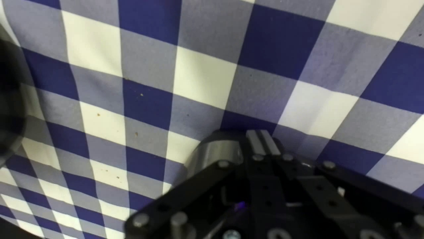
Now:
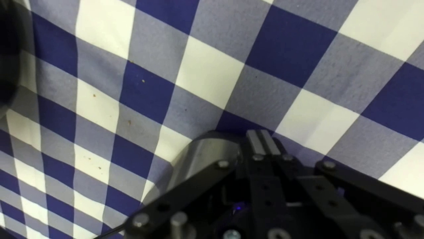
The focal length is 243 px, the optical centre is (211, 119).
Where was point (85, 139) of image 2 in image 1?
[99, 154]
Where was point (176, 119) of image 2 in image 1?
[180, 125]
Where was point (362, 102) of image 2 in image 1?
[360, 85]
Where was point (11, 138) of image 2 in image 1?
[31, 162]
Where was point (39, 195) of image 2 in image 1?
[68, 207]
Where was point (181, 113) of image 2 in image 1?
[183, 119]
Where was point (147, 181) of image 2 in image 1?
[164, 183]
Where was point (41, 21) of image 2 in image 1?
[32, 54]
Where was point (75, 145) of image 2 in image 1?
[90, 160]
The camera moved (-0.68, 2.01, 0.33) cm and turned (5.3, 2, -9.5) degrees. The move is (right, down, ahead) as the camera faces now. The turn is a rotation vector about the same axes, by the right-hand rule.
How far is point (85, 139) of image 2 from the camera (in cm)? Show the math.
In image 1: (99, 154)
Lens distortion: small
With the camera's turn undone = (99, 154) rotated by (-5.3, -2, 9.5) degrees = (81, 158)
Shift in y = 158 - 139 = 19 px
Pixels from centre = 158 - 119 = 39 px
Depth = (focal length * move down - pixels from centre * move ahead) / shift = (243 * 2.01 - 39 * 0.33) / 19 = (488.43 - 12.87) / 19 = 475.56 / 19 = 25.0 cm
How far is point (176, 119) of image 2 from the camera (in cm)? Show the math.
In image 1: (180, 125)
Lens distortion: small
With the camera's turn undone = (180, 125) rotated by (-5.3, -2, 9.5) degrees = (169, 142)
Shift in y = 142 - 119 = 23 px
Pixels from centre = 142 - 119 = 23 px
Depth = (focal length * move down - pixels from centre * move ahead) / shift = (243 * 2.01 - 23 * 0.33) / 23 = (488.43 - 7.59) / 23 = 480.84 / 23 = 20.9 cm
